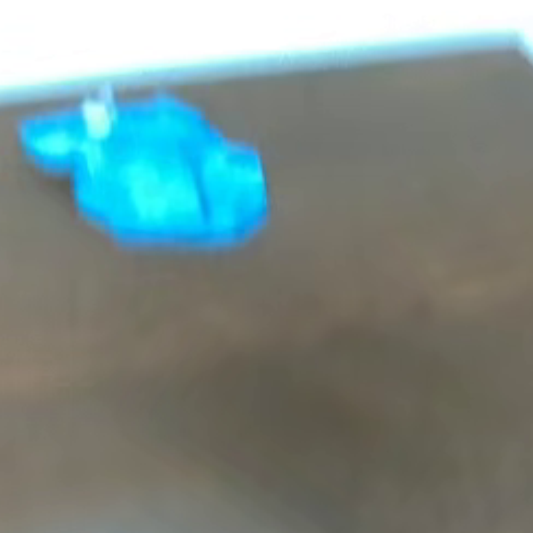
Quick check: width of the blue cloth (inches)? 7.4
